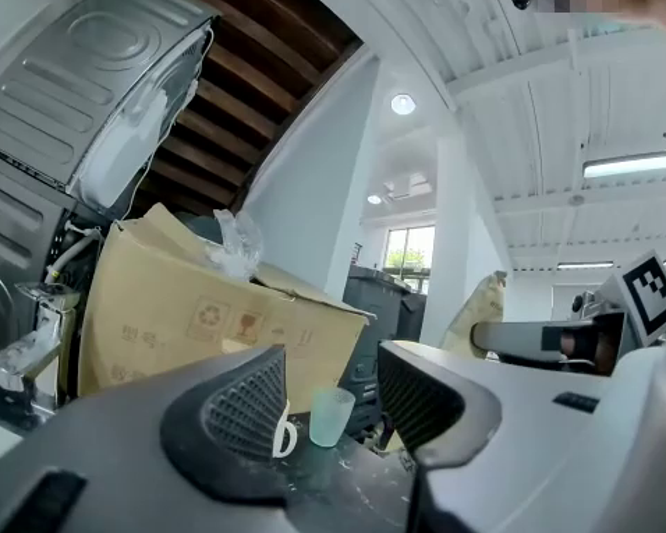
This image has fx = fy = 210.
(1) Depth of pixel 286,193 minus depth of pixel 355,427 in mm? Format: JSON
Solution: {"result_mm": 310}
(2) Please determine how far apart pixel 386,275 and pixel 286,193 are. Report lengths in mm. Format: JSON
Solution: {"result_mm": 812}
(3) Pixel 491,102 and pixel 301,228: which is further from the camera? Format: JSON
Solution: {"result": "pixel 491,102"}
(4) Estimate the true distance between pixel 301,228 and pixel 355,427. Report lengths in mm. Format: JSON
Solution: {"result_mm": 1073}
(5) Distance, pixel 247,85 to pixel 486,285 in mm? Format: JSON
Solution: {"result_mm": 1783}
(6) i need the depth for pixel 486,285
Report lengths in mm. Format: JSON
Solution: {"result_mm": 176}
(7) Give me the depth of pixel 386,275. Report lengths in mm. Format: JSON
Solution: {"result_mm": 1073}
(8) What's the camera depth reading for pixel 247,85 in mm? Format: JSON
Solution: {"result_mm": 1127}
